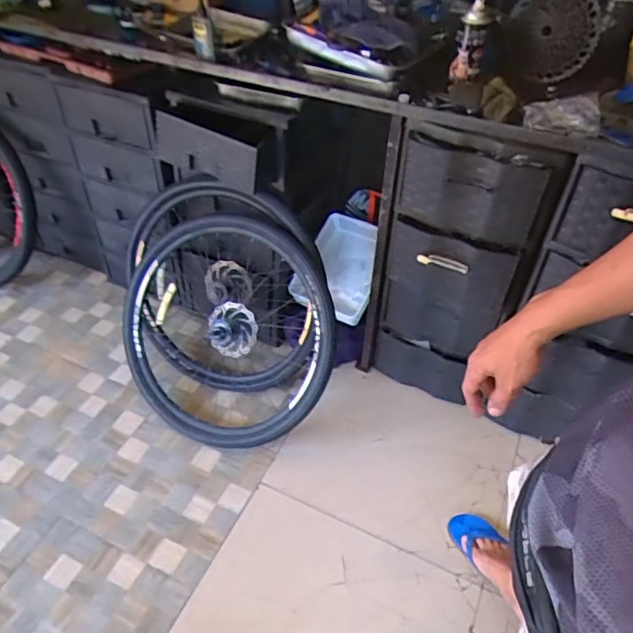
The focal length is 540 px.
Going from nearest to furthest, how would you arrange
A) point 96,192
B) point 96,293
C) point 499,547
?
point 499,547, point 96,192, point 96,293

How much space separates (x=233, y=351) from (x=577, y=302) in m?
1.10

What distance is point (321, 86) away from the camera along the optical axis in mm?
1176

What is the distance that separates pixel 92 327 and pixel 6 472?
556mm

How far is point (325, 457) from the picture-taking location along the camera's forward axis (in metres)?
1.53

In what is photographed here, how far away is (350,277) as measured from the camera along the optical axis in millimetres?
1804

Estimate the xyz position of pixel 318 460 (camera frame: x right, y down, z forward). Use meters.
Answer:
(0.005, 0.401, 1.516)

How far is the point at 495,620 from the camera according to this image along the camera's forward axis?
1.22m

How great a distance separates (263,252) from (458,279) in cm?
54.8

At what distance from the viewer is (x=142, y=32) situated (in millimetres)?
1486

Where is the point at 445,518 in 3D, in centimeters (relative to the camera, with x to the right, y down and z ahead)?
(33.4, 52.2, 140.8)

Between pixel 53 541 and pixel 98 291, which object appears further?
pixel 98 291

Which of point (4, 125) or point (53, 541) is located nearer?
point (53, 541)

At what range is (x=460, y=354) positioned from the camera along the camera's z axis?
148.3cm

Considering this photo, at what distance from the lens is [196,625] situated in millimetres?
1194

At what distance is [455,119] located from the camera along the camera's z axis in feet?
3.61

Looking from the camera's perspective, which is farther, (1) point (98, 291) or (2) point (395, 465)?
(1) point (98, 291)

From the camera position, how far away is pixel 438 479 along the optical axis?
148.3cm

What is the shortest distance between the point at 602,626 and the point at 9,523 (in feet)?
4.66

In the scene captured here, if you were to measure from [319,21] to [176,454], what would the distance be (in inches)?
44.77

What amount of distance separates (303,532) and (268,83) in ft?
3.60

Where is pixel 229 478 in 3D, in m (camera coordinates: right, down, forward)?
(-0.234, 0.437, 1.470)

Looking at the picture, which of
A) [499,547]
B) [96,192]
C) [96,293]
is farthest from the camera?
[96,293]
